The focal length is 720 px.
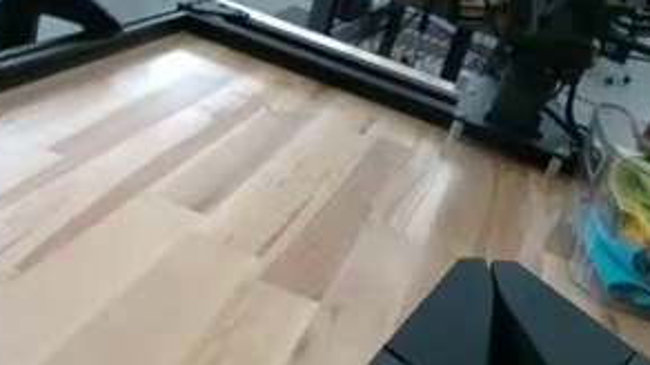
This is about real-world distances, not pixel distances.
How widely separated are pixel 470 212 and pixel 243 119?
8.03 inches

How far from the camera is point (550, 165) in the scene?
70.0cm

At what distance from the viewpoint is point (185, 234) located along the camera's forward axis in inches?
17.40

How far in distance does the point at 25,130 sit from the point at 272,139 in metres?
0.180

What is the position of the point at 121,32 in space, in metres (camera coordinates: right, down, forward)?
(-0.178, -0.135, 0.676)

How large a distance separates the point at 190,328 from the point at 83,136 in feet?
0.680

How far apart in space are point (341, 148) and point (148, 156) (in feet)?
0.556

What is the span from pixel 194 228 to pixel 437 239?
0.172 metres

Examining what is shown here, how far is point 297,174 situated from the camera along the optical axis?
55.3cm

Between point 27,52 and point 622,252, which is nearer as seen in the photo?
point 622,252

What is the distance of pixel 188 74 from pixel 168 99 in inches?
2.77

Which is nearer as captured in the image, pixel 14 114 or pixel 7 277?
pixel 7 277

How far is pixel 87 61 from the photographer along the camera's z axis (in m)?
0.635

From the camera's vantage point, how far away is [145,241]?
0.425 meters

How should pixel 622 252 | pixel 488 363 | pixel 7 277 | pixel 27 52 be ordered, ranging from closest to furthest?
pixel 488 363 < pixel 7 277 < pixel 622 252 < pixel 27 52

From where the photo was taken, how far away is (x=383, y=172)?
59.8 centimetres

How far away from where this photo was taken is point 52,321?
13.79 inches

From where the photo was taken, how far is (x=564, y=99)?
73.5 centimetres

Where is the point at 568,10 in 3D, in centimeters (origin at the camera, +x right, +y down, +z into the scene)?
(21.0, -14.9, 59.4)

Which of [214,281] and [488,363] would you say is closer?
[488,363]

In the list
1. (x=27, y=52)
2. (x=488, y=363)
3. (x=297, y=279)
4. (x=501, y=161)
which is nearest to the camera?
(x=488, y=363)

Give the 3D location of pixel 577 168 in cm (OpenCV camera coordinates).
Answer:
(25.9, -1.5, 70.9)

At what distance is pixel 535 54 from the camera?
2.269 ft
